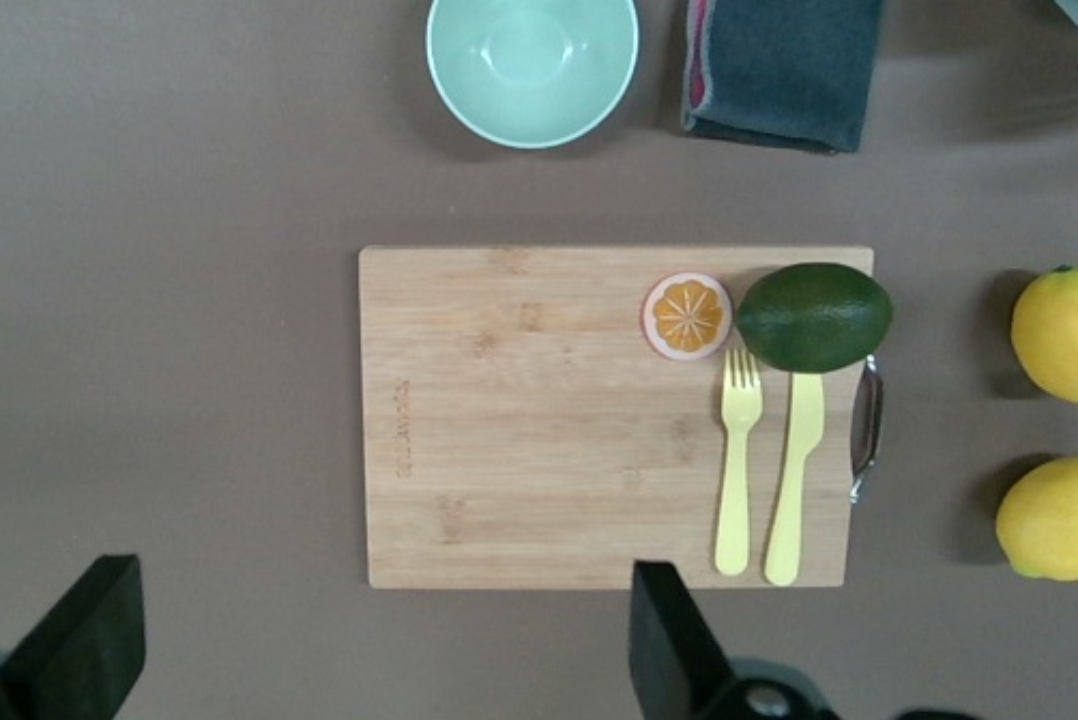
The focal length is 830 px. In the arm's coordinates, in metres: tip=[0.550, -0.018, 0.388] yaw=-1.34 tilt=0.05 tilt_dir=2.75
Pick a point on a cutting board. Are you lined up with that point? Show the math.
Cutting board: at (542, 452)
Going straight down, the gripper lands at: (443, 280)
Offset right in the image ~ 0.064 m
Offset up in the image ~ -0.117 m
Image right, in the arm's axes = (cos(yaw), sin(yaw)) = (cos(-1.34), sin(-1.34)) = (0.229, -0.973)
Image up, in the arm's axes = (-sin(yaw), cos(yaw)) = (0.973, 0.229)
Move = offset right * image right + offset up * image up = 0.064 * (0.229, -0.973) + (-0.117) * (0.973, 0.229) = (-0.099, -0.089) m
Target = tip + move = (0.550, -0.018) + (-0.099, -0.089) = (0.451, -0.107) m
Length of the move = sqrt((-0.099)**2 + (-0.089)**2) = 0.133 m
Lined up (within 0.02 m)? 0.133 >= 0.02, so no
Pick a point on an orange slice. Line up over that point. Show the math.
Orange slice: at (686, 317)
Going straight down, the gripper lands at: (443, 280)
Offset right in the image ~ 0.155 m
Offset up in the image ~ -0.024 m
Image right, in the arm's axes = (cos(yaw), sin(yaw)) = (cos(-1.34), sin(-1.34)) = (0.229, -0.973)
Image up, in the arm's axes = (-sin(yaw), cos(yaw)) = (0.973, 0.229)
Move = offset right * image right + offset up * image up = 0.155 * (0.229, -0.973) + (-0.024) * (0.973, 0.229) = (0.012, -0.156) m
Target = tip + move = (0.550, -0.018) + (0.012, -0.156) = (0.562, -0.174) m
Length of the move = sqrt(0.012**2 + (-0.156)**2) = 0.156 m
Lined up already (within 0.02 m)? 0.156 >= 0.02, so no
